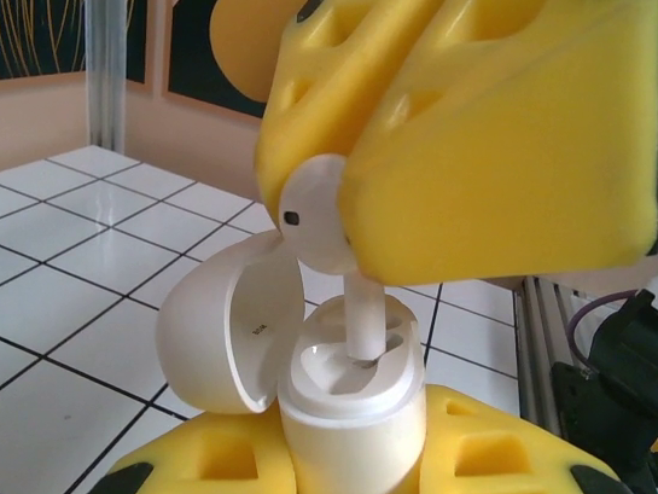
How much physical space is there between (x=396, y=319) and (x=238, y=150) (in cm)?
73.6

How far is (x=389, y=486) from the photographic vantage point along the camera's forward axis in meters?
0.063

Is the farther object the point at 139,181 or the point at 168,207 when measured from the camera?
the point at 139,181

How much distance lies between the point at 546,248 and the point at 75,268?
530mm

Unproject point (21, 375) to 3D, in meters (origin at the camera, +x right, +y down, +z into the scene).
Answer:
(-0.238, 0.099, 0.375)

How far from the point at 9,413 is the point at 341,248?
1.257 ft

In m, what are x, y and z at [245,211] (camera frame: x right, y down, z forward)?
(-0.120, -0.051, 0.697)

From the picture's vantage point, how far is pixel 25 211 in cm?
57.3

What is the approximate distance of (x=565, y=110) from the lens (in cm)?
4.7

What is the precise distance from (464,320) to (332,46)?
1.756 ft

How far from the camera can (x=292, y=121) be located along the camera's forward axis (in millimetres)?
64

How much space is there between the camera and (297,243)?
0.212ft

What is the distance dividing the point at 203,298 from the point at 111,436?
0.341 meters

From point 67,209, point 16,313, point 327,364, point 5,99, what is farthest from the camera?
point 5,99

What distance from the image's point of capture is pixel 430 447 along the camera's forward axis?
0.219ft

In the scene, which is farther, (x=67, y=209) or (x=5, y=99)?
(x=5, y=99)

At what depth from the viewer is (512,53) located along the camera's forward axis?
48 mm

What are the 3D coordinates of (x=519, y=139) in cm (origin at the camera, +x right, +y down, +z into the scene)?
(2.0, -1.1, 4.9)

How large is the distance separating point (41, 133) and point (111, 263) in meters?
0.327

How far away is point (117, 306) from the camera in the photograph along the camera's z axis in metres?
0.467

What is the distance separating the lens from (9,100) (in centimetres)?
64.7

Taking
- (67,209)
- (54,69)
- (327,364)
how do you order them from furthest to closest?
(54,69) → (67,209) → (327,364)

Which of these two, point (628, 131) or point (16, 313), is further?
point (16, 313)
